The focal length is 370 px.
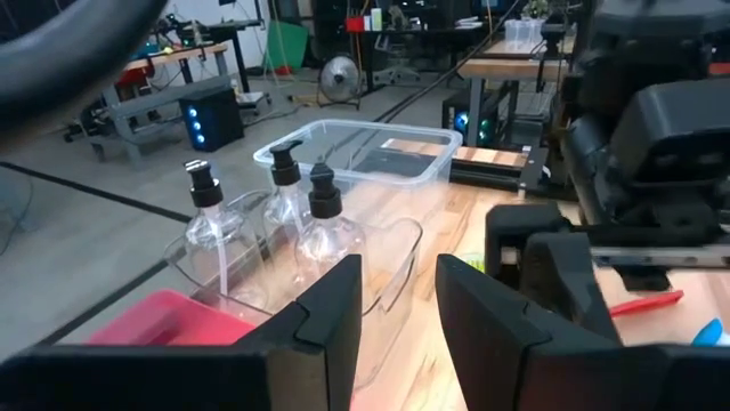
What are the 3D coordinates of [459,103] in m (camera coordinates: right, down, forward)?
(0.595, -0.686, 2.397)

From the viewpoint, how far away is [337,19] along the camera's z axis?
4593 mm

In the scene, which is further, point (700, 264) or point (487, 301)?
point (700, 264)

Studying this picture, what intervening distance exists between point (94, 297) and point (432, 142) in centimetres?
202.6

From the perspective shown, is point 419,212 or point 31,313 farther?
point 31,313

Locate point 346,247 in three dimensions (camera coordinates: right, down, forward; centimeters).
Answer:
(-2.1, 3.7, 36.4)

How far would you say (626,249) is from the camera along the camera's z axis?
20.4 centimetres

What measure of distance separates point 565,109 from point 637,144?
0.107 meters

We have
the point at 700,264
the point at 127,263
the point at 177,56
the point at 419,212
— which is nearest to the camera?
the point at 700,264

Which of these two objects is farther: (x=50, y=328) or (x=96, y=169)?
(x=96, y=169)

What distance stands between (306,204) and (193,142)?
3.555 meters

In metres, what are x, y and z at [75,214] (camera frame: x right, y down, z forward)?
(-2.084, 0.036, 2.612)

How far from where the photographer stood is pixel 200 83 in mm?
3386

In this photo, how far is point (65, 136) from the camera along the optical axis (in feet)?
13.539

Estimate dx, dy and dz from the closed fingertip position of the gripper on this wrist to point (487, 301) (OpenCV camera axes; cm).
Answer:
(1.4, 0.0, -3.6)

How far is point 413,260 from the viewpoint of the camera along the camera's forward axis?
37.9cm

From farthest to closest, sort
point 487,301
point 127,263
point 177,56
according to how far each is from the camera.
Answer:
point 177,56, point 127,263, point 487,301

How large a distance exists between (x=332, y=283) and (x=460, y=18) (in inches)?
160.05

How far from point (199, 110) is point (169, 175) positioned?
648 mm

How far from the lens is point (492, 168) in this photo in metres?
0.712

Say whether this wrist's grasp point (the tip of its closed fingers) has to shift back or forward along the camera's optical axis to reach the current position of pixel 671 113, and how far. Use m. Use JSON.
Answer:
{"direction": "forward", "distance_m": 0.057}

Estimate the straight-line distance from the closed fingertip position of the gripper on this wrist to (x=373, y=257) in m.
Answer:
0.394

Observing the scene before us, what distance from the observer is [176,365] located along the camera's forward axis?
0.115 feet

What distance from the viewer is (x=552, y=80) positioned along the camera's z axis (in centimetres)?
159.6

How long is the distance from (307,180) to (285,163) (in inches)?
3.03

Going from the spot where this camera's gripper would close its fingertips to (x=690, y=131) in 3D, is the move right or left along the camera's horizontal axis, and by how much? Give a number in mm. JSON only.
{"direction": "right", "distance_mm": 133}

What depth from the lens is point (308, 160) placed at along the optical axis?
0.605 metres
